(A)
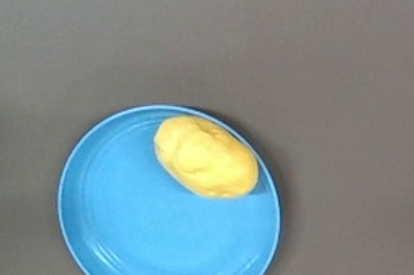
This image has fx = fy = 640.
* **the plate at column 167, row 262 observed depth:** 23.0 in
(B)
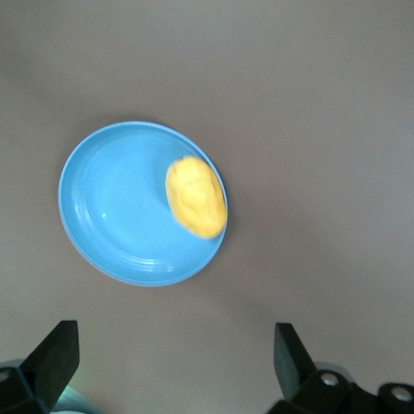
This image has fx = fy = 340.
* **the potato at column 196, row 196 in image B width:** 2.1 in
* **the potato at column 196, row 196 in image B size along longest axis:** 3.4 in
